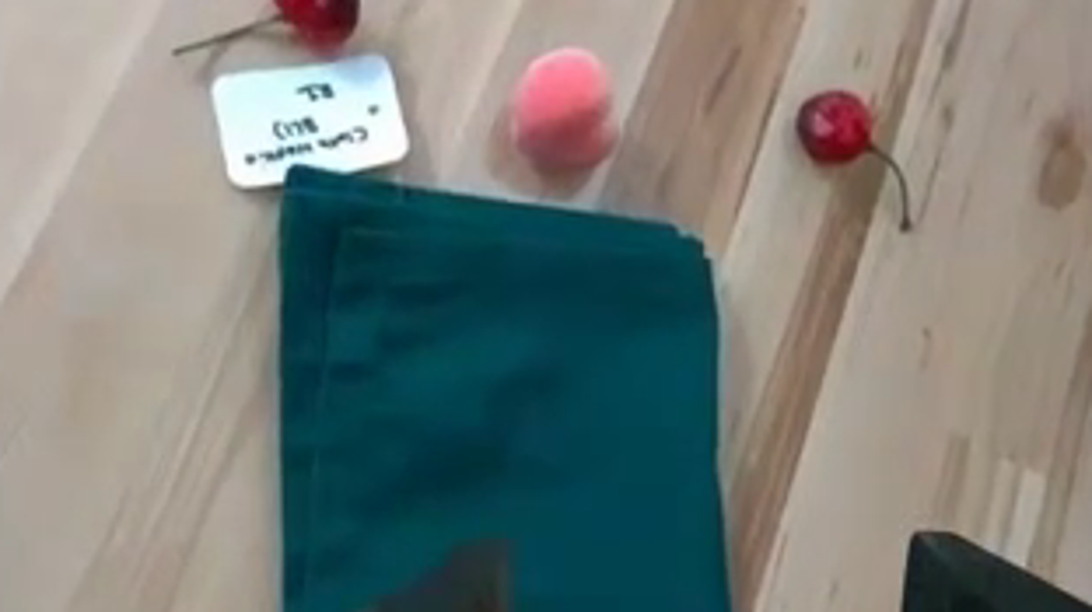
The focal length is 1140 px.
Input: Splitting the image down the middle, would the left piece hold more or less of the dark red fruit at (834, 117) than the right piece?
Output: Less
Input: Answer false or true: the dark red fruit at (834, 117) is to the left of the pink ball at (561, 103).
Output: False
